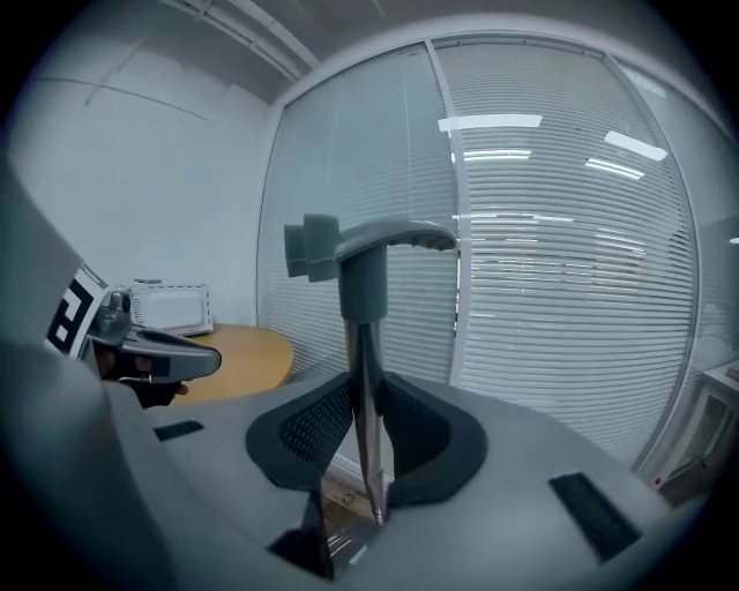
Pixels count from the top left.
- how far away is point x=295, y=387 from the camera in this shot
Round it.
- 8cm
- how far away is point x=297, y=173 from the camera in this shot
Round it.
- 75cm
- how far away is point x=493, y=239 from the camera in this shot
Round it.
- 40cm
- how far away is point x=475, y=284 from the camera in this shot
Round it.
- 43cm
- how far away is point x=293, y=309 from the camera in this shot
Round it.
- 77cm
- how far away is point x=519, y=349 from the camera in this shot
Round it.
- 38cm
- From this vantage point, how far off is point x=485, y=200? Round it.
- 41cm
